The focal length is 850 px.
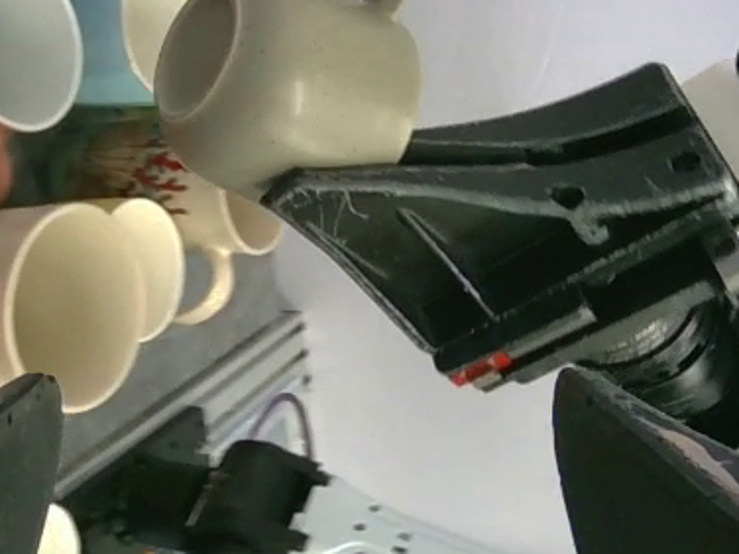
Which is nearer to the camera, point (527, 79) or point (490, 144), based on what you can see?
point (490, 144)

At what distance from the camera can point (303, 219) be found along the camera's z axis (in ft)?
0.755

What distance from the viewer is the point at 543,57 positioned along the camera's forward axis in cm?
72.9

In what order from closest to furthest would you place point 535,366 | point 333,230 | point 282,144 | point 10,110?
1. point 282,144
2. point 333,230
3. point 535,366
4. point 10,110

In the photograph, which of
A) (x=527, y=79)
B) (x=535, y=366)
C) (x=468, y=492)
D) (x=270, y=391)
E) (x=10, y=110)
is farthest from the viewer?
(x=468, y=492)

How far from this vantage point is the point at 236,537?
1.790 feet

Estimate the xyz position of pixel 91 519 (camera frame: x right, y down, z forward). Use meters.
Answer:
(-0.193, 0.168, 0.573)

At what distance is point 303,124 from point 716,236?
120 mm

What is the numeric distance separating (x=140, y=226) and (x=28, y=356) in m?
0.108

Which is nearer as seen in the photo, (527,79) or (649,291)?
(649,291)

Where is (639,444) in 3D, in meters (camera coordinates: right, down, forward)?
(0.034, 0.021, 0.111)

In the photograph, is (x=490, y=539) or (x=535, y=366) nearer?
(x=535, y=366)

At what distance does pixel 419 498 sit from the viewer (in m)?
0.909

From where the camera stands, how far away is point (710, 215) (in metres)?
0.239

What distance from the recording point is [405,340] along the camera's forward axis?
2.820 feet

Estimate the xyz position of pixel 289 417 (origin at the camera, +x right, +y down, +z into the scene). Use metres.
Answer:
(-0.083, 0.144, 0.865)

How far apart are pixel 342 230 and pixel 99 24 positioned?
0.885 ft

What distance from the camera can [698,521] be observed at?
0.095 m

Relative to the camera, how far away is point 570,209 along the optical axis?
23.5 centimetres

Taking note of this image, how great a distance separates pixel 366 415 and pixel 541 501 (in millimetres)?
196

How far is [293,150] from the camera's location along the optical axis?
0.217 metres

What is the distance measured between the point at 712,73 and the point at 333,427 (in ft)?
2.287

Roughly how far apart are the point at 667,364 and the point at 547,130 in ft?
0.325
